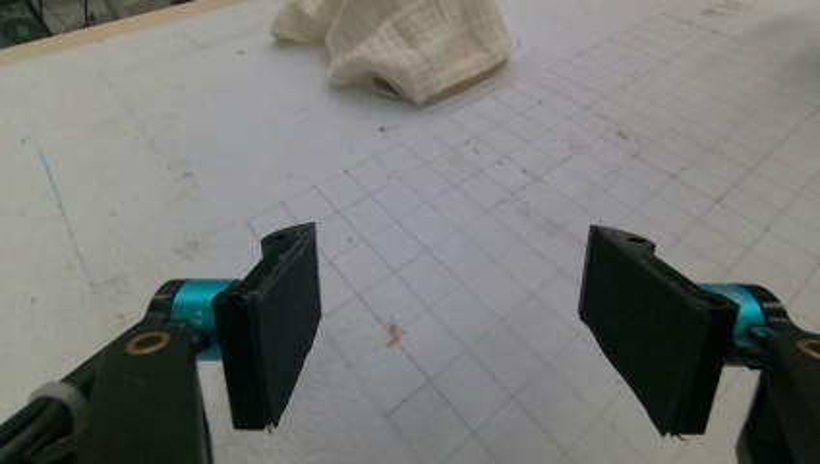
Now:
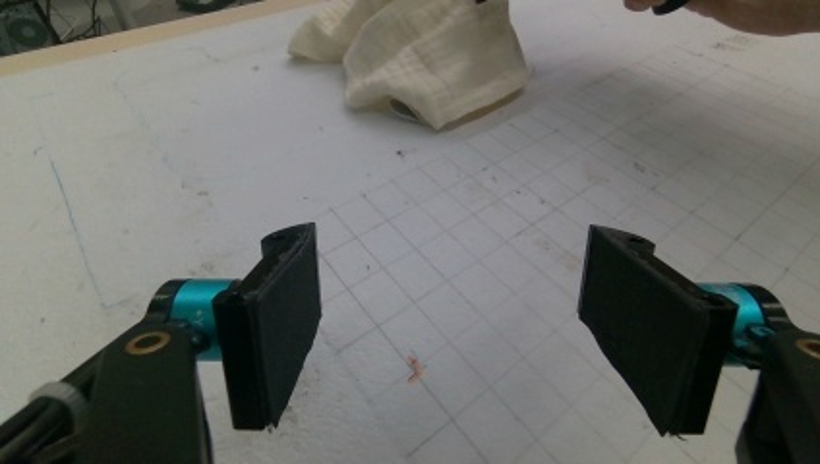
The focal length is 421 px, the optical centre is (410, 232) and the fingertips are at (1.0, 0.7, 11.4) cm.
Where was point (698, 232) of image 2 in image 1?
[679, 196]
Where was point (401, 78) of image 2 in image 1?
[381, 52]
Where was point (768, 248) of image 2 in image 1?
[749, 209]
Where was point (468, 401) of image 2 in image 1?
[446, 362]
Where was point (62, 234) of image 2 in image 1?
[51, 219]
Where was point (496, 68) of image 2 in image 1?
[477, 40]
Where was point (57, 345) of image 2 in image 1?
[47, 322]
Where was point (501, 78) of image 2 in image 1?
[483, 50]
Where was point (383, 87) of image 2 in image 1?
[364, 63]
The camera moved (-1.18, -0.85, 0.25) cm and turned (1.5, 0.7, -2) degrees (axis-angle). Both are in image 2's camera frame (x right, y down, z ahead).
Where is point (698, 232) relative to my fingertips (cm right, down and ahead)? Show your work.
In image 1: (679, 196)
Lens distortion: small
Without the rotation = (679, 196) rotated by (-1.5, -0.7, 2) degrees = (672, 217)
Shift in x = 672 − 698 = -26 px
Pixels from centre = 672 − 410 = 262 px
Depth = (focal length × move right − pixels from centre × move ahead) ÷ shift = (421 × (-1.18) − 262 × 0.25) ÷ (-26) = (-496.78 − 65.5) ÷ (-26) = -562.28 ÷ (-26) = 21.6 cm
Right of the camera = (x − centre x) × depth ÷ focal length = (698 − 410) × 21.6 ÷ 421 = 14.8 cm
Down from the camera = (y − centre y) × depth ÷ focal length = (232 − 232) × 21.6 ÷ 421 = 0.0 cm
Offset = (right, down, depth) − fingertips = (14.8, 0.0, 21.6) − (1.0, 0.7, 11.4) = (13.8, -0.7, 10.2) cm
Between the fingers? no
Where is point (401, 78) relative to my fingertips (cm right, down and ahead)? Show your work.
In image 1: (381, 52)
Lens distortion: small
Without the rotation = (381, 52) rotated by (-1.5, -0.7, 2) degrees = (382, 64)
Shift in x = 382 − 401 = -19 px
Pixels from centre = 382 − 410 = -28 px
Depth = (focal length × move right − pixels from centre × move ahead) ÷ shift = (421 × (-1.18) − (-28) × 0.25) ÷ (-19) = (-496.78 − (-7)) ÷ (-19) = -489.78 ÷ (-19) = 25.8 cm
Right of the camera = (x − centre x) × depth ÷ focal length = (401 − 410) × 25.8 ÷ 421 = -0.6 cm
Down from the camera = (y − centre y) × depth ÷ focal length = (78 − 232) × 25.8 ÷ 421 = -9.4 cm
Offset = (right, down, depth) − fingertips = (-0.6, -9.4, 25.8) − (1.0, 0.7, 11.4) = (-1.6, -10.1, 14.4) cm
Between the fingers? no
